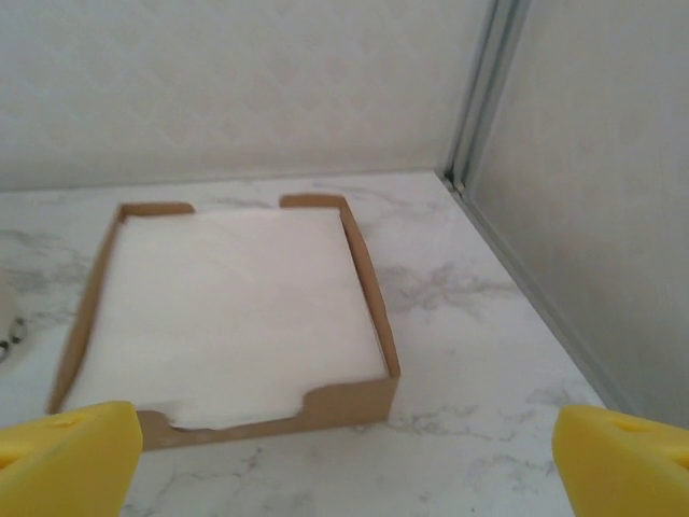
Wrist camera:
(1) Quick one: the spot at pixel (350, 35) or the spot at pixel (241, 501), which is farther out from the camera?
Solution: The spot at pixel (350, 35)
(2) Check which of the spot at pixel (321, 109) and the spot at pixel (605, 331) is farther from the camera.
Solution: The spot at pixel (321, 109)
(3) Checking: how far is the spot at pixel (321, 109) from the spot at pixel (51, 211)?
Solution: 325 mm
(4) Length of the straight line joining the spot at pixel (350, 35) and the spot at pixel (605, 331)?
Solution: 409 mm
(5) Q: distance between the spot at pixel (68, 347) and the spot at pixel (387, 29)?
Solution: 444 mm
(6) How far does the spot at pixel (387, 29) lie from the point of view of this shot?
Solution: 480 mm
